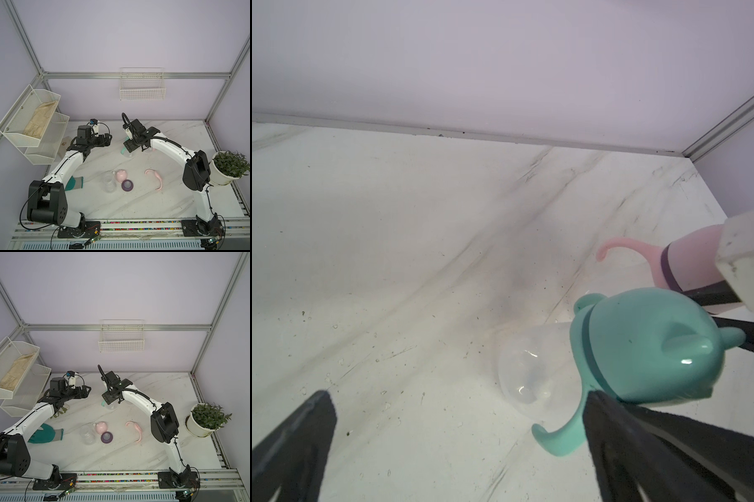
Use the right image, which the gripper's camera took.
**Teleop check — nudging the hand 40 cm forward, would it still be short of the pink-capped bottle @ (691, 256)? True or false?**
False.

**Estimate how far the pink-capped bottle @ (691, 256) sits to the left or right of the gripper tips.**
Right: 19.1 cm.

